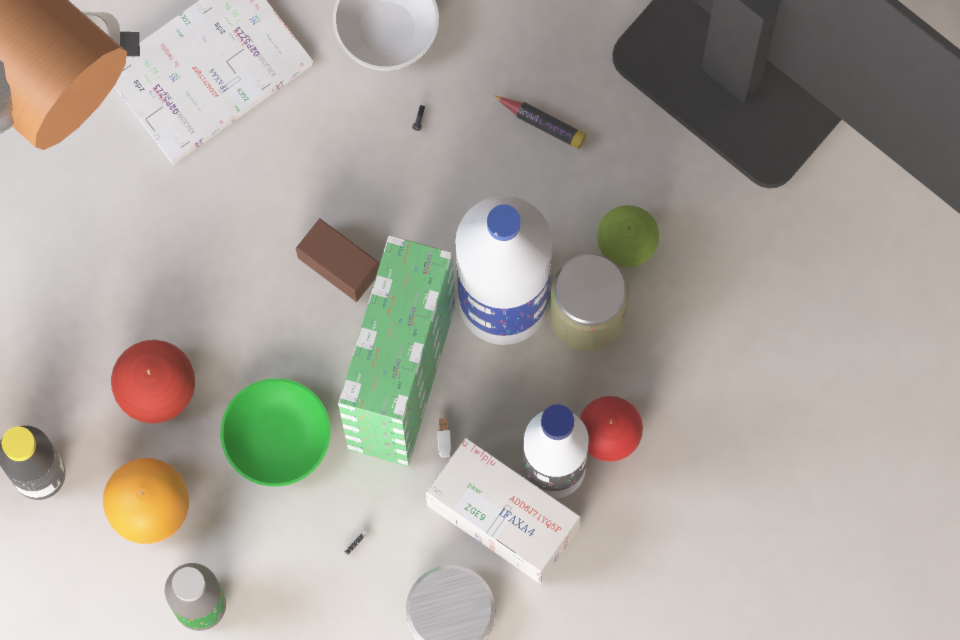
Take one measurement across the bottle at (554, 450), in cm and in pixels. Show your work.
Physical span ≈ 5.7 cm
Endpoints: (524, 449), (586, 452)
Apparent span = √((586 - 524)² + (452 - 449)²) = 62 px
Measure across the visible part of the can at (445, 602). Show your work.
Physical span ≈ 8.3 cm
Endpoints: (406, 602), (494, 602)
Apparent span = 494 - 406 = 88 px
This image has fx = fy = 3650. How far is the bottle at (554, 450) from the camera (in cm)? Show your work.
Distance from the camera = focal length × physical span / apparent span = 3650 × 5.7 / 62 = 335.6 cm
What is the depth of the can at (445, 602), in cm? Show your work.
Distance from the camera = focal length × physical span / apparent span = 3650 × 8.3 / 88 = 344.3 cm
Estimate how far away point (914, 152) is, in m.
3.43
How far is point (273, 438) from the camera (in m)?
3.53
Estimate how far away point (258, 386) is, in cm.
352.0
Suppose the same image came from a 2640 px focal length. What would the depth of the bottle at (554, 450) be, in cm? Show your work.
Distance from the camera = focal length × physical span / apparent span = 2640 × 5.7 / 62 = 242.7 cm
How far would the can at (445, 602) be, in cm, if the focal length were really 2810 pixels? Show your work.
Distance from the camera = focal length × physical span / apparent span = 2810 × 8.3 / 88 = 265.0 cm
